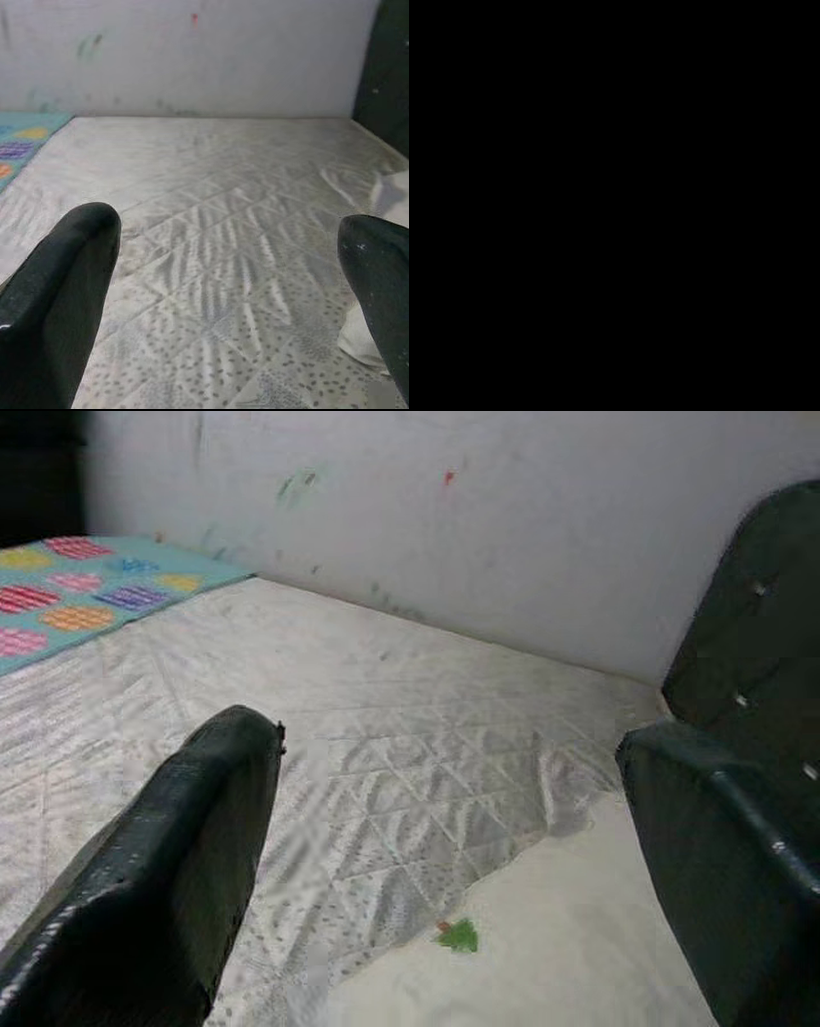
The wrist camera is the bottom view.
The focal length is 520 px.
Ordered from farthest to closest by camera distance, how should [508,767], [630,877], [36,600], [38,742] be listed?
[36,600], [508,767], [38,742], [630,877]

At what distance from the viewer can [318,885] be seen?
61.4 cm

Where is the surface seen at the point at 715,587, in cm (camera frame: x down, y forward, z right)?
(-29.9, 120.7, 71.6)

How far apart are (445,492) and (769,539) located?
2.406 ft

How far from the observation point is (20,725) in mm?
769

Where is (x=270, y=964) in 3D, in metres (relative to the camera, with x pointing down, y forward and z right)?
(0.247, 0.518, -0.136)

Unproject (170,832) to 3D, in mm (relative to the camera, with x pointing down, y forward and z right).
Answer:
(14, 62, -28)

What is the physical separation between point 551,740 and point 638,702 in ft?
1.20

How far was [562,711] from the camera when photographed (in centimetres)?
114.1

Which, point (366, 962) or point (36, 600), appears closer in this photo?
point (366, 962)

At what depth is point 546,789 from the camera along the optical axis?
880mm

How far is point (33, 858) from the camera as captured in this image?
57.5 cm

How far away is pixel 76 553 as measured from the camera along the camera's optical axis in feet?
4.54

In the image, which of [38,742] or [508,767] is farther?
[508,767]

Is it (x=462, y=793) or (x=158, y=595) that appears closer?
(x=462, y=793)

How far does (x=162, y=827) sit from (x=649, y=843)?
79mm

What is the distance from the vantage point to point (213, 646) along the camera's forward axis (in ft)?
3.59

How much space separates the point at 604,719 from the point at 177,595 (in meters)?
1.05

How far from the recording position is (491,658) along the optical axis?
1329 mm

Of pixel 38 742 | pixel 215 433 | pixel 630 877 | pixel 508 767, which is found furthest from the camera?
pixel 215 433

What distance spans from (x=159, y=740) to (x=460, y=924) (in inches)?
22.00

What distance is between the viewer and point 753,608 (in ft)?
3.31

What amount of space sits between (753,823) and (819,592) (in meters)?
1.00
